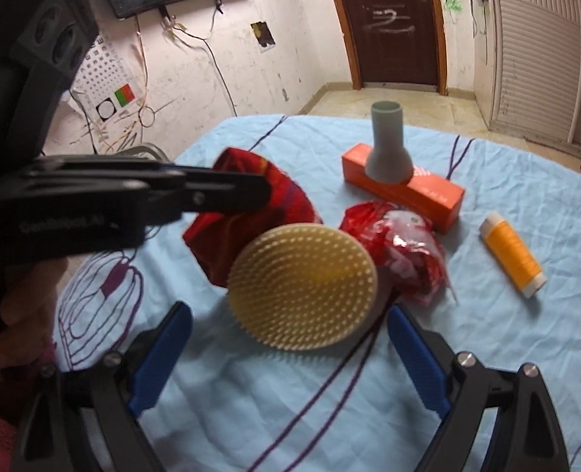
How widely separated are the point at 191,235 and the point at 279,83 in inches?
73.34

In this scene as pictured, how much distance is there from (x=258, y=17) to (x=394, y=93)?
1.36 m

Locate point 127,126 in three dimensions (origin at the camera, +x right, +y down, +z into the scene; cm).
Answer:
(-62.5, -42.1, 79.5)

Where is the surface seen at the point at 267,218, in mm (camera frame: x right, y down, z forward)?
(-12, -9, 130)

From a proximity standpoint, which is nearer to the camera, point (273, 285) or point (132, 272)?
point (273, 285)

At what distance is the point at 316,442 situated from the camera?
0.09m

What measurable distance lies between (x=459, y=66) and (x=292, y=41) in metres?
1.45

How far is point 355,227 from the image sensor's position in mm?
128

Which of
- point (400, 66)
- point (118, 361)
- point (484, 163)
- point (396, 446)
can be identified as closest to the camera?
point (118, 361)

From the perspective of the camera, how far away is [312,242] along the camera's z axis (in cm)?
11.4

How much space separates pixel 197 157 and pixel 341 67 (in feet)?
7.91

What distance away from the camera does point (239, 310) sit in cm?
12.2

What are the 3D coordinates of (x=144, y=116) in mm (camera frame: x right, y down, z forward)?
(-584, -480, 848)

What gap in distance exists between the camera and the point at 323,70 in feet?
7.10

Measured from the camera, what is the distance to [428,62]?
5.507 ft

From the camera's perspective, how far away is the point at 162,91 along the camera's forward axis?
0.88m

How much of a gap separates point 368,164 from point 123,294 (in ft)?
0.71

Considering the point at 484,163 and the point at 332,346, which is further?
the point at 484,163

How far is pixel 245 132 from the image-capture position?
30.6 cm

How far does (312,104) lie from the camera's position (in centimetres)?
208.0

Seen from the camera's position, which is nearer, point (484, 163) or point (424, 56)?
point (484, 163)

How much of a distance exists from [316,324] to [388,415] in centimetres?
5.8

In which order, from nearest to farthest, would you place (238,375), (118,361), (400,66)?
1. (118,361)
2. (238,375)
3. (400,66)
